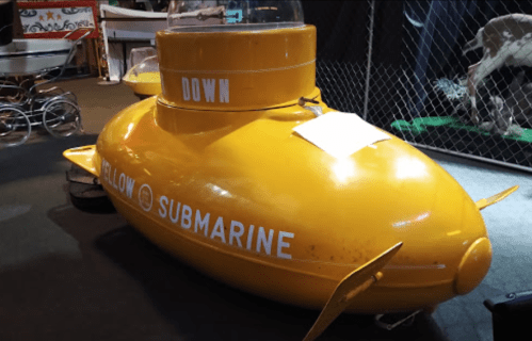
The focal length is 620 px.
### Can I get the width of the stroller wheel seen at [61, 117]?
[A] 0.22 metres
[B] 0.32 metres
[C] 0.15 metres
B

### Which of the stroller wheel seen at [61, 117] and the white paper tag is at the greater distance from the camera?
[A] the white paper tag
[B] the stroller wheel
B

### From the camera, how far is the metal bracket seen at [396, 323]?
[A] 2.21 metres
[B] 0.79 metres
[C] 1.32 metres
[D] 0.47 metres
A

